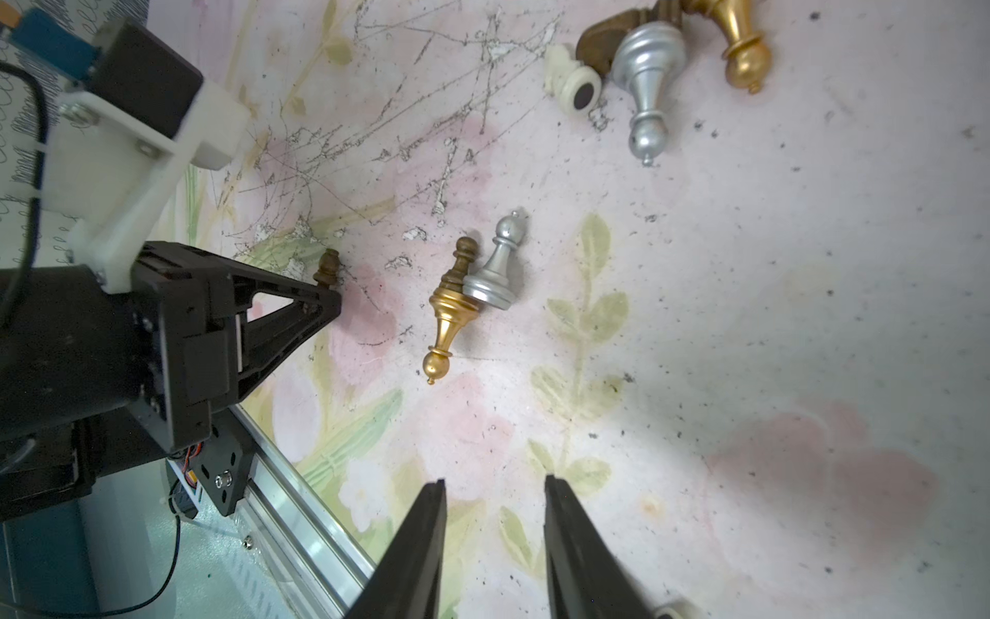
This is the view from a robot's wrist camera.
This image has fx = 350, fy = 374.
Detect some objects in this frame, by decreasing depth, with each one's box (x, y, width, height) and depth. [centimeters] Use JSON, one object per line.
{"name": "brown chess pawn", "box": [439, 236, 39, 56], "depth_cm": 17.0}
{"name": "gold chess piece", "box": [422, 237, 59, 148], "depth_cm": 16.1}
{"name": "silver chess pawn", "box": [463, 211, 62, 99], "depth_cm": 15.0}
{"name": "white plastic piece", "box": [544, 44, 58, 70], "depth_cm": 13.6}
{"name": "gold chess piece", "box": [575, 0, 107, 79], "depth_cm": 13.5}
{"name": "silver chess pawn", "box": [611, 21, 76, 145], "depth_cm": 11.8}
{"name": "gold chess piece", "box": [681, 0, 91, 94], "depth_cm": 11.4}

